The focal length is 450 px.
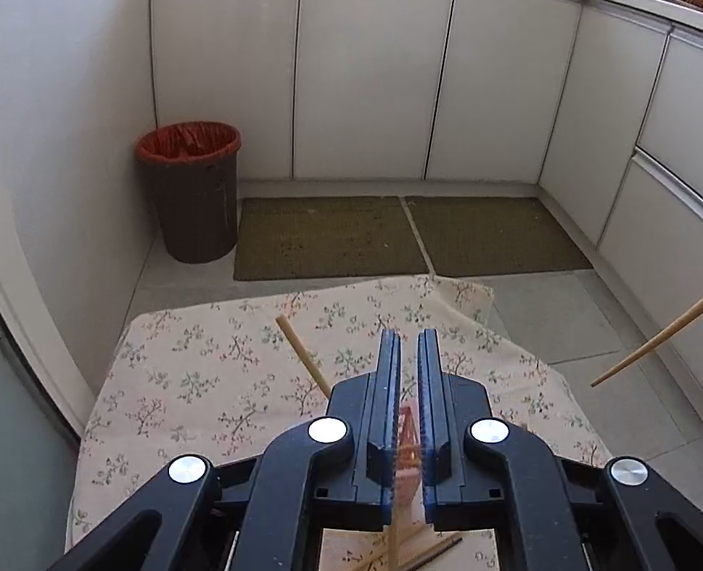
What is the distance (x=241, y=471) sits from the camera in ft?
0.263

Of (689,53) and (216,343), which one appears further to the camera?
(689,53)

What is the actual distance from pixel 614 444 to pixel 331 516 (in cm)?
88.6

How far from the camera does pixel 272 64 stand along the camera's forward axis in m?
1.048

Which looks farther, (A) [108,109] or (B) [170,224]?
(B) [170,224]

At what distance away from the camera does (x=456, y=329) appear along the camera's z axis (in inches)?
24.36

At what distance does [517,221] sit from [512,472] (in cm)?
137.7

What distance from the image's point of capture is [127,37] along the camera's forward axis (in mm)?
815

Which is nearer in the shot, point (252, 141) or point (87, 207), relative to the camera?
point (87, 207)

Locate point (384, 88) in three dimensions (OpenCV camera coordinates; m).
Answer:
(0.081, -0.528, 1.124)

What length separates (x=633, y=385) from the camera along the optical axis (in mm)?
846

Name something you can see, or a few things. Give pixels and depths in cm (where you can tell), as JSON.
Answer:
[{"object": "pale chopstick", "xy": [303, 355]}, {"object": "counter", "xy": [180, 384], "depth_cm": 52.7}, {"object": "brown bin", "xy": [191, 203], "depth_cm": 98.7}]

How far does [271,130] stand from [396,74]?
1.233 ft

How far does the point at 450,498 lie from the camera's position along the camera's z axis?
70mm

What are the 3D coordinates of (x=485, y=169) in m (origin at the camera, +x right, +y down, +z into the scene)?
(0.420, -0.363, 1.331)

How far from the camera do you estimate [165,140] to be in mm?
1041

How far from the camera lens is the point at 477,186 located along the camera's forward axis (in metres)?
1.391

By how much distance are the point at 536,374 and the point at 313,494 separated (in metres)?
0.559
